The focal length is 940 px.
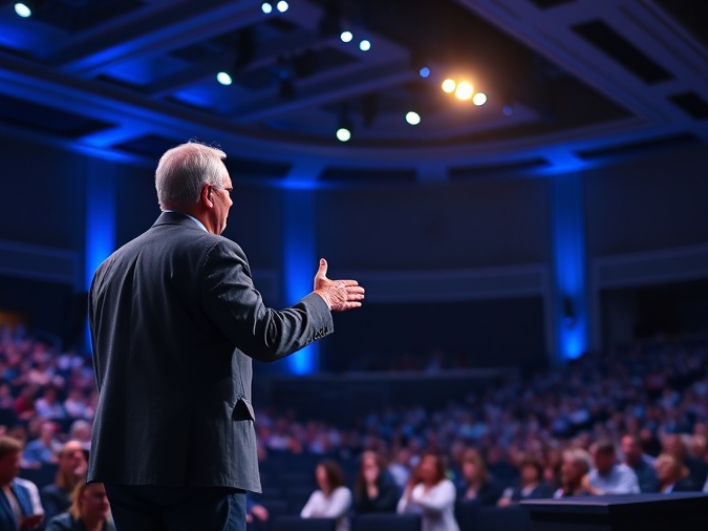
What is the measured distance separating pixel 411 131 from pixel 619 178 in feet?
13.1

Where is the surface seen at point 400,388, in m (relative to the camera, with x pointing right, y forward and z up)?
(0.84, 17.15, -2.25)

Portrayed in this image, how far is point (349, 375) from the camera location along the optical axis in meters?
17.2

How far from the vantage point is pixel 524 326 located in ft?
59.3

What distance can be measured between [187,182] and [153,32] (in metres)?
9.97

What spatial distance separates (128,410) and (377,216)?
16.9m

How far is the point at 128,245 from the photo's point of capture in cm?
209

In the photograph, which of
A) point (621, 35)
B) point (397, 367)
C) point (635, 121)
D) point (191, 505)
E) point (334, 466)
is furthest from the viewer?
point (397, 367)

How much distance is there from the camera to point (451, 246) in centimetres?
1848

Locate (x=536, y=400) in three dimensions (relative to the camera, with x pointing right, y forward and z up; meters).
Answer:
(2.83, 14.57, -2.09)

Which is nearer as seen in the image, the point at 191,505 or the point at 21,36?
the point at 191,505

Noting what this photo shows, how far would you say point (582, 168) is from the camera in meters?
17.5

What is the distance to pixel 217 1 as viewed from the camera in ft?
35.6

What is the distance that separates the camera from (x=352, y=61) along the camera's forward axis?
13.2 meters

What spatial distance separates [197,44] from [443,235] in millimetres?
7156

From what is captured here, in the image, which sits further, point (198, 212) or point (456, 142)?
point (456, 142)

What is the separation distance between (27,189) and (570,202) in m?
9.68

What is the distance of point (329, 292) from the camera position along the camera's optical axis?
2.11m

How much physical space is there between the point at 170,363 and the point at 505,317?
16764 millimetres

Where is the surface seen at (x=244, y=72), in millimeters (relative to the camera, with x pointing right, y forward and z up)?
(-1602, 13822, 2827)

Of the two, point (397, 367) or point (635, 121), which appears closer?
point (635, 121)

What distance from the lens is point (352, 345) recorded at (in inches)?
731

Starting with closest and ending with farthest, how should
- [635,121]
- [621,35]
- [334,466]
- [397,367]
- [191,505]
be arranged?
[191,505] → [334,466] → [621,35] → [635,121] → [397,367]
